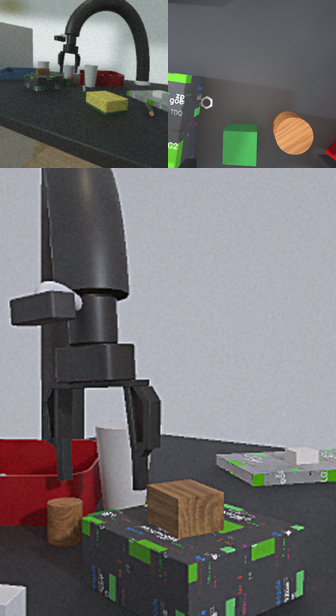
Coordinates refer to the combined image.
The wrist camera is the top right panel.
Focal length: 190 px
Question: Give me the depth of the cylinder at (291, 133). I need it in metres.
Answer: 0.17

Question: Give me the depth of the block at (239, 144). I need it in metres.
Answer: 0.18

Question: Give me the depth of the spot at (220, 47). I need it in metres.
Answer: 0.21

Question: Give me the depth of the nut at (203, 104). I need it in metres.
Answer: 0.21

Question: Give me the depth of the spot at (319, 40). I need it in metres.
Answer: 0.21

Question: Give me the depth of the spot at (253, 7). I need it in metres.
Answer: 0.21

